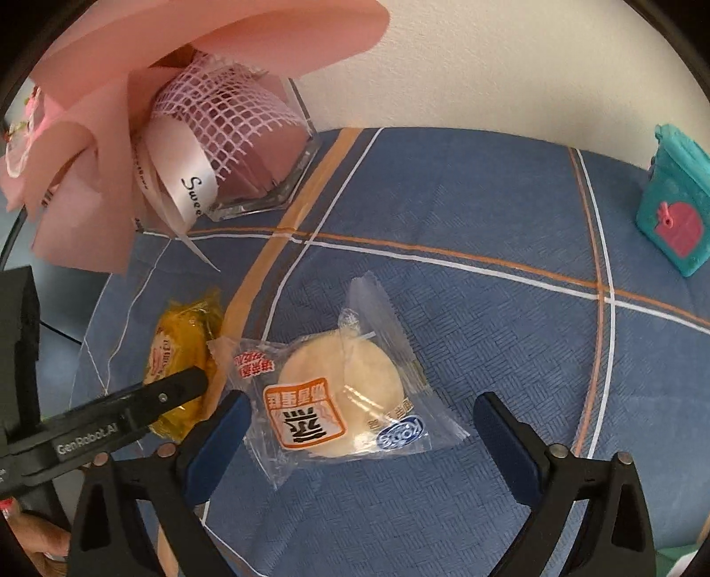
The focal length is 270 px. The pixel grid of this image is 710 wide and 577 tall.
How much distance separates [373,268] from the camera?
0.540 ft

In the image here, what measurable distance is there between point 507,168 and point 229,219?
0.849 feet

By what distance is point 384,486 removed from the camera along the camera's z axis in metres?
0.115

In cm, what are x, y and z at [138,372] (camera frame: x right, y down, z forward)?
(-22.0, 6.0, 20.0)

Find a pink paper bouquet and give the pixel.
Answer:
[133,111]

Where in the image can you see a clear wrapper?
(342, 391)

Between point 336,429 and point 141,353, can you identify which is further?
point 141,353

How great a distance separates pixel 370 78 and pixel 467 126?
105mm

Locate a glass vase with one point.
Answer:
[266,178]

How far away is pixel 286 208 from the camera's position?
0.715ft

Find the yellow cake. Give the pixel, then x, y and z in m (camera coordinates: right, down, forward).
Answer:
[178, 351], at (-0.115, 0.025, 0.144)

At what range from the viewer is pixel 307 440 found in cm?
9.1

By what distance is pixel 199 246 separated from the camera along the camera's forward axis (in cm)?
24.3

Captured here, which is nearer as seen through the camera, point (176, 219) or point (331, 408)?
point (331, 408)

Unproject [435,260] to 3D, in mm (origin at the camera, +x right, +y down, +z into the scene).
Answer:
(44, -30, 154)

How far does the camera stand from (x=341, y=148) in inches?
9.31

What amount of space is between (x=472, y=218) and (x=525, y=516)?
0.578 ft

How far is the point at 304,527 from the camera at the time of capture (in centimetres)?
11.4

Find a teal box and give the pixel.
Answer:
(675,213)

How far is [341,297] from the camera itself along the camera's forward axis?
16.4 cm

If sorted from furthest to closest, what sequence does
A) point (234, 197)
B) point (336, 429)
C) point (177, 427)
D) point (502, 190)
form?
point (234, 197) → point (502, 190) → point (177, 427) → point (336, 429)

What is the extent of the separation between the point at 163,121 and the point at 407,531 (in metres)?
0.245
